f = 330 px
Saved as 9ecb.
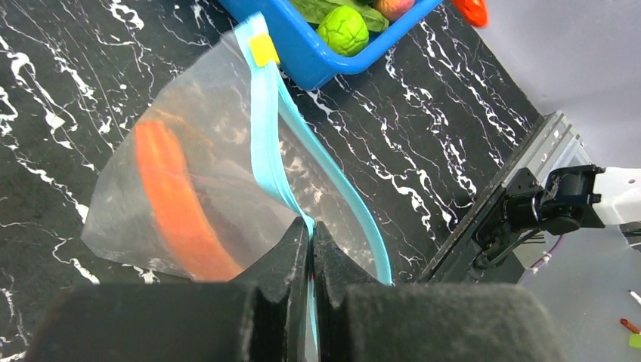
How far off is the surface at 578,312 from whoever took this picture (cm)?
58.5 centimeters.
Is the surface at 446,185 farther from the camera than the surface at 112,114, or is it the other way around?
The surface at 446,185.
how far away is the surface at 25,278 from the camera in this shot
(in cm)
31.4 centimeters.
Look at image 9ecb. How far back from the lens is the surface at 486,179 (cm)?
56.9 centimeters.
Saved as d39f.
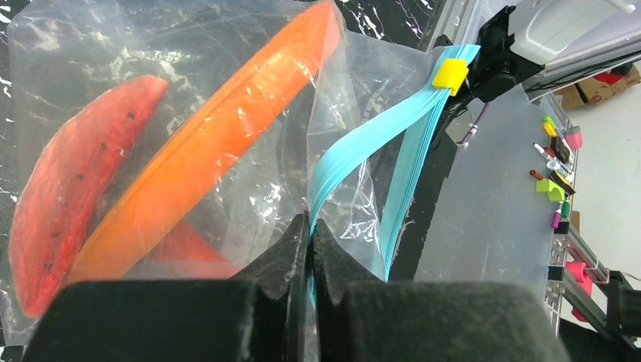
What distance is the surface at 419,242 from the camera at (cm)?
44.5 centimeters.
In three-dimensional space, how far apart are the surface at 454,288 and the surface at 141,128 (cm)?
29.5 centimeters.
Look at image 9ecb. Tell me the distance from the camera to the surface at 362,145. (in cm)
49.0 centimeters.
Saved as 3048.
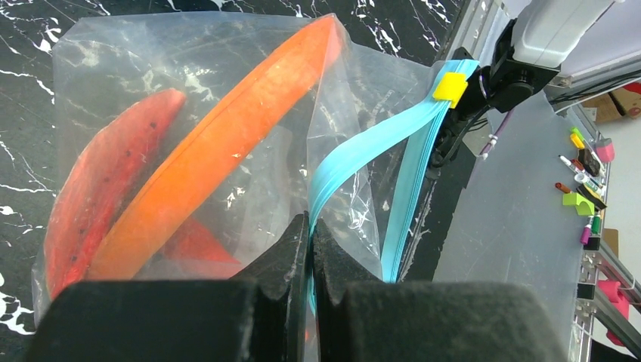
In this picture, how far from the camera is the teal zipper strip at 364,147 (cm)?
13.9 centimeters.
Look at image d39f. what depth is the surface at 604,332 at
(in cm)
78.7 centimeters.
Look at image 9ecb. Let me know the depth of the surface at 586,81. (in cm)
60.9 centimeters.
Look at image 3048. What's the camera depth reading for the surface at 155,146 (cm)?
28.5 centimeters.
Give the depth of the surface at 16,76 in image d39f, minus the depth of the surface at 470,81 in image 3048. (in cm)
-23.1 centimeters.
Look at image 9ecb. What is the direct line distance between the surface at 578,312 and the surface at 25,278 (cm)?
81.9 centimeters.
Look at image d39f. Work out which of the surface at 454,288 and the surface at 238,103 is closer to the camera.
The surface at 454,288.
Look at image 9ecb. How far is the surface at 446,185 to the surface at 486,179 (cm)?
9.3 centimeters.
